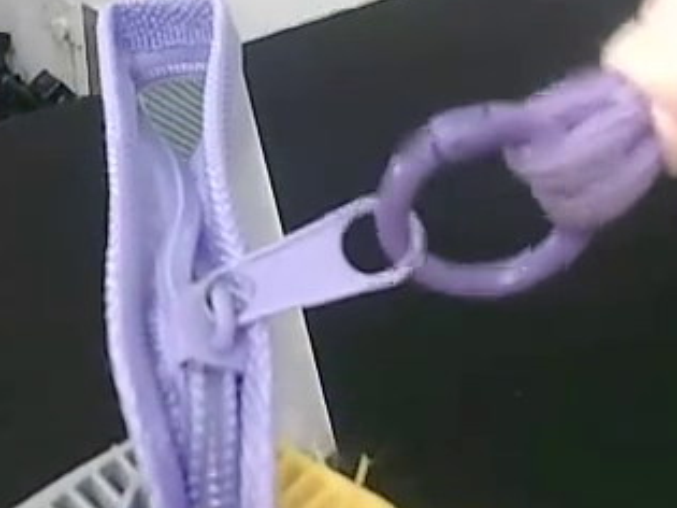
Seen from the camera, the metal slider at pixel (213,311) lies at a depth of 6 in.
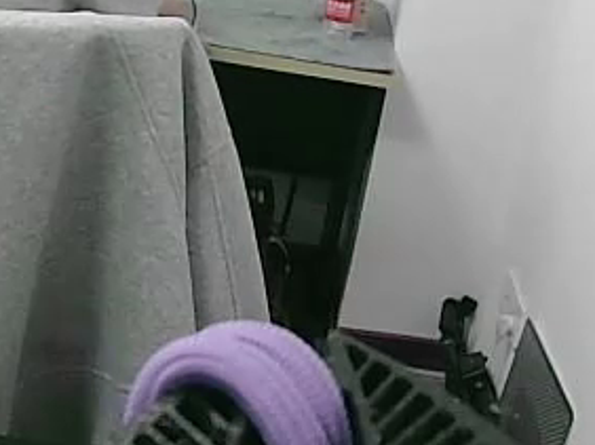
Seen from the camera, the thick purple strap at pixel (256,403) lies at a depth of 4 in.
